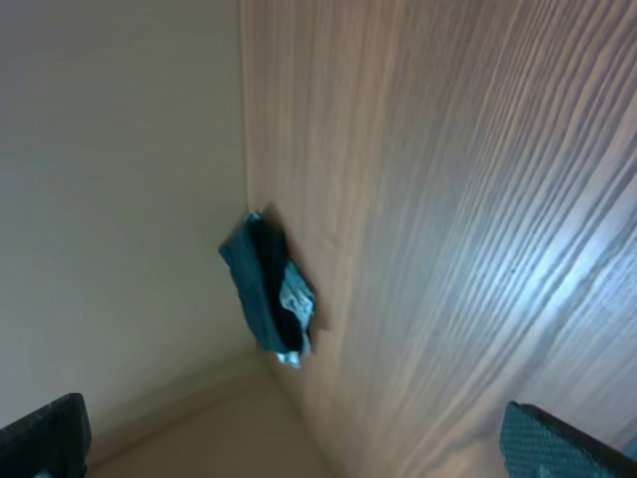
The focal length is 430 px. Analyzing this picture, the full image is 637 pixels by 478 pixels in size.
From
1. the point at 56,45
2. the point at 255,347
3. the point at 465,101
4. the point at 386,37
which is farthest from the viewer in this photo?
the point at 255,347

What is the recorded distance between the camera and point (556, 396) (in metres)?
0.415

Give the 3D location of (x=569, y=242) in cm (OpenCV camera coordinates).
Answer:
(20.2, 0.3, 35.4)

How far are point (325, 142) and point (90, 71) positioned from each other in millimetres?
370

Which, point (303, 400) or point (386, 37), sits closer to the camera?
point (386, 37)

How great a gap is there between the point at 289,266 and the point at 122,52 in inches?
17.64

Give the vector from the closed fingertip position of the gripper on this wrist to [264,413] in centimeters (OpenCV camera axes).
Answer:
(-13.6, 41.9, 101.9)

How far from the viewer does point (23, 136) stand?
0.618 metres

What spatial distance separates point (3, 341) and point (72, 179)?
37.3 cm

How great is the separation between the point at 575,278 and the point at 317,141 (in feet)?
1.250

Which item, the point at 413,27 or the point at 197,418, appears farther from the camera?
the point at 197,418

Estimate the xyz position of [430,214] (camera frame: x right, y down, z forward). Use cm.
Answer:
(12.2, -2.7, 47.9)

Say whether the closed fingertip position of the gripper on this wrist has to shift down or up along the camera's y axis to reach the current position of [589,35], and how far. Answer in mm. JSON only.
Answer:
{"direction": "up", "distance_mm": 171}

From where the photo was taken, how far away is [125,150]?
73.2 cm

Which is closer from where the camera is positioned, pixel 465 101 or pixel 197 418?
pixel 465 101

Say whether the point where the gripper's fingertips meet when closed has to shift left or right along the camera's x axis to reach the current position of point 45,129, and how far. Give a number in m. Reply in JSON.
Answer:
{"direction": "left", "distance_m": 0.412}

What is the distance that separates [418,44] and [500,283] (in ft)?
0.799

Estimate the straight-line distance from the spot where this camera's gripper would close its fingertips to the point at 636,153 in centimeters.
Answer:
30.8

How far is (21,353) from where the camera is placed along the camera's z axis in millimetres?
843

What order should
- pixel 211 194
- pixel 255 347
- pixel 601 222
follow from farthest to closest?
pixel 255 347
pixel 211 194
pixel 601 222

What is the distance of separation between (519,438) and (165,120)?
0.768 meters

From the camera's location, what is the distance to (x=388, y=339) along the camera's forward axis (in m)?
0.640

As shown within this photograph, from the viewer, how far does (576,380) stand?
392 millimetres

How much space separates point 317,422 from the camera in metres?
1.051

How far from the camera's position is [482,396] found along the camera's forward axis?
50.5cm

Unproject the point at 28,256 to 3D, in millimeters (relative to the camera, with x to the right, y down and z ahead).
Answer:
(-514, 32, 733)

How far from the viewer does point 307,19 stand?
1.803ft
